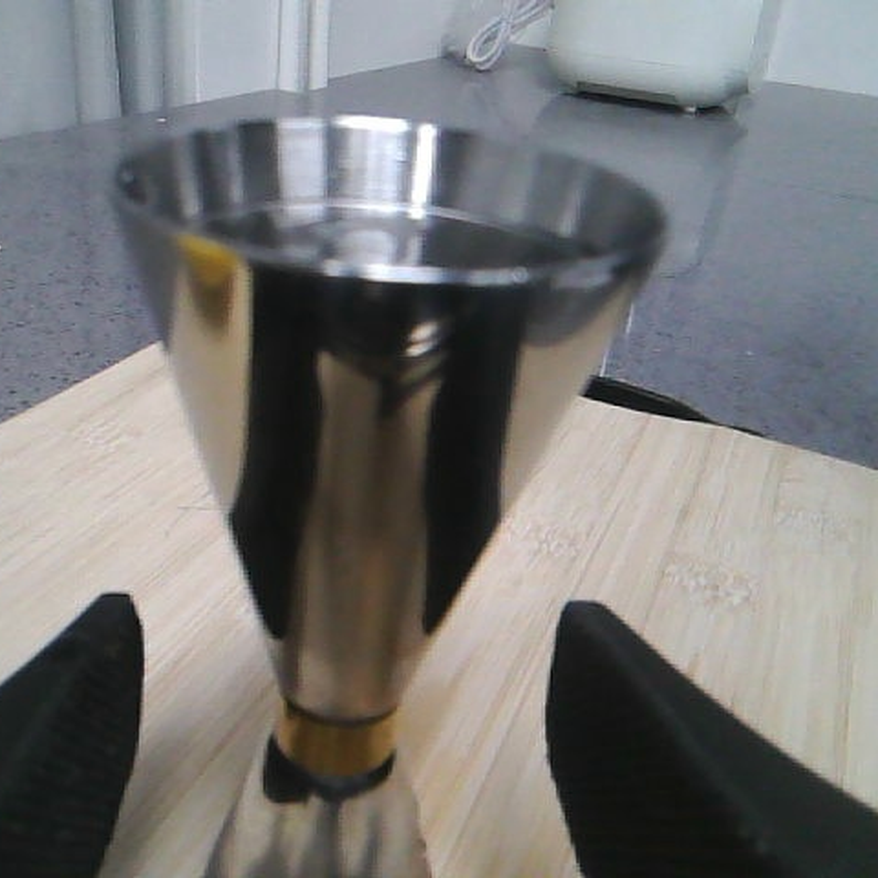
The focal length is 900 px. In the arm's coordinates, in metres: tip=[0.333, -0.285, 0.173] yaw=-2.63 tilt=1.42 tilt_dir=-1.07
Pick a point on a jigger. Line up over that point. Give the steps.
Jigger: pixel (381, 405)
Spot straight below the gripper: (350, 657)
Offset right in the image: about -0.001 m
Offset up in the image: about -0.026 m (as if seen from straight overhead; perspective puts the point's pixel above the landing spot)
Image right, in the arm's axes = (cos(yaw), sin(yaw)) = (cos(-2.63), sin(-2.63)) = (-0.872, -0.490)
Image up, in the arm's axes = (-sin(yaw), cos(yaw)) = (0.490, -0.872)
Move = offset right * image right + offset up * image up = -0.001 * (-0.872, -0.490) + (-0.026) * (0.490, -0.872) = (-0.012, 0.023) m
Goal = tip + move = (0.333, -0.285) + (-0.012, 0.023) = (0.321, -0.262) m
Length of the move = sqrt((-0.012)^2 + 0.023^2) = 0.026 m
Lined up before the move (within 0.02 m)? 0.026 >= 0.02, so no
